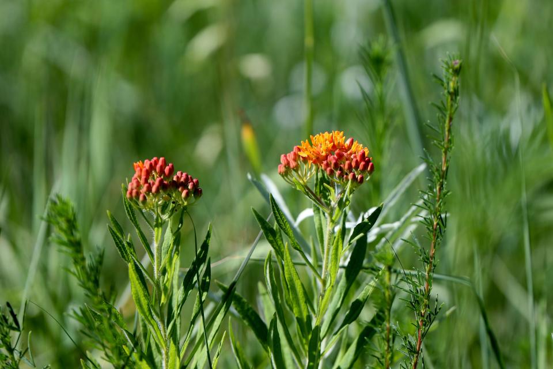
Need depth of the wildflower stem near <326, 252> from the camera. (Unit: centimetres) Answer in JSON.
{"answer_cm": 48.2}
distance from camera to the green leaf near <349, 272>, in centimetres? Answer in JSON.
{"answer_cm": 49.3}
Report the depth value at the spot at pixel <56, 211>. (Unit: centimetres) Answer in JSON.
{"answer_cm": 45.6}
